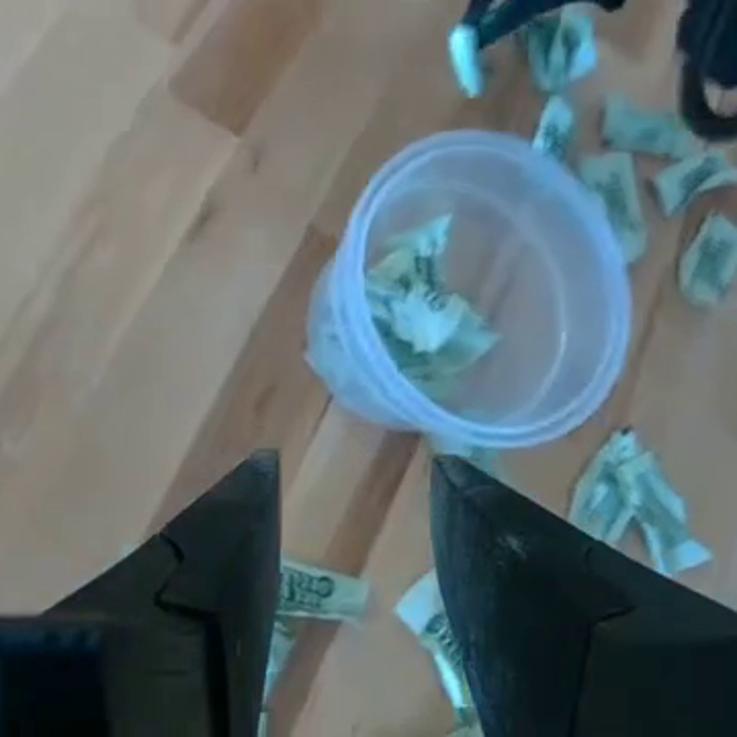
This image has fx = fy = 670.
Find the distance between the pale green sachet at pixel (x=715, y=254) and the camera. Answer in a sentence.
From the lens, the pale green sachet at pixel (x=715, y=254) is about 36.0 cm away.
So is the pale green sachet at pixel (x=715, y=254) left of the fingers, or right of them? Answer in a sentence.
Relative to the gripper, the pale green sachet at pixel (x=715, y=254) is on the right.
